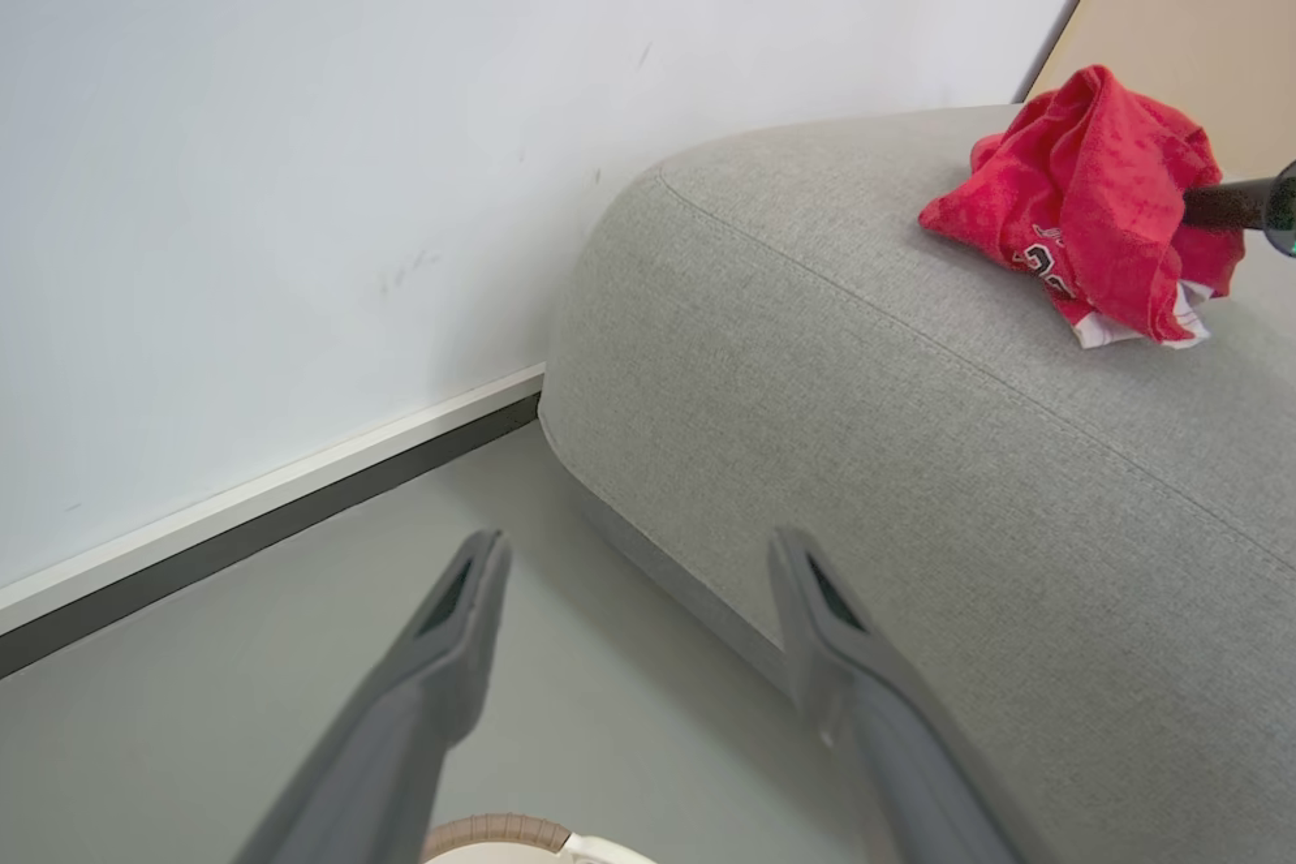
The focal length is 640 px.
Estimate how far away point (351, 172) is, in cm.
39.5
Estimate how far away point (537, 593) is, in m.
0.567
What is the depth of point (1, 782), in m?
0.371
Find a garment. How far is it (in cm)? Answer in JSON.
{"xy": [1066, 206], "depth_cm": 29.5}
